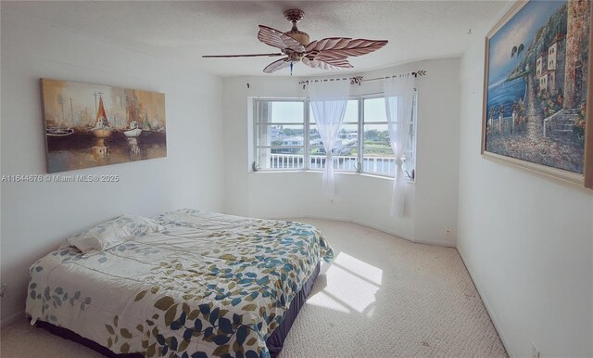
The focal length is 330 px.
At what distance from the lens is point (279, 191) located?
550 cm

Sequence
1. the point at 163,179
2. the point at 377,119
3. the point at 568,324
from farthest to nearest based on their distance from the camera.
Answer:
the point at 377,119 > the point at 163,179 > the point at 568,324

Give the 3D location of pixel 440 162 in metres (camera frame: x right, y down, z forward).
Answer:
(1.82, -0.20, 4.12)

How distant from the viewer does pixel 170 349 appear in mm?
1913

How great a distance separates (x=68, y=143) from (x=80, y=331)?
5.18ft

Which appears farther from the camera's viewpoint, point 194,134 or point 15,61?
point 194,134

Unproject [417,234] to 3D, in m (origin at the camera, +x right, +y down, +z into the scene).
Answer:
(1.60, 0.73, 4.31)

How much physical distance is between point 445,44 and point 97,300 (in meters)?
3.80

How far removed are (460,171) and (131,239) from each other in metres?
3.68

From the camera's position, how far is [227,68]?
455 centimetres

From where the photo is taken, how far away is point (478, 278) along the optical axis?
9.86 ft

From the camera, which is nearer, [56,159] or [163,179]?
[56,159]

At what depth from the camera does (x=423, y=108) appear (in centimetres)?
414

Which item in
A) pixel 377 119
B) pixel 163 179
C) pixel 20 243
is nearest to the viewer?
pixel 20 243

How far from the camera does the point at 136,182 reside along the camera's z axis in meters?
3.68

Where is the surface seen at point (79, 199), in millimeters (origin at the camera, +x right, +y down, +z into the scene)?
(-2014, 193, 3025)

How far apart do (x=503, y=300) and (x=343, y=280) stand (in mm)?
1407

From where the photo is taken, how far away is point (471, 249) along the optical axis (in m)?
3.32

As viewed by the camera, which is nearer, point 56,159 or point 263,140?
point 56,159

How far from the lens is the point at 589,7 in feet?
4.04

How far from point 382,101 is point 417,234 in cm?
196

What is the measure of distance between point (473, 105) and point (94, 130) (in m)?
3.72

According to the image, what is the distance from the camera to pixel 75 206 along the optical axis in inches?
118
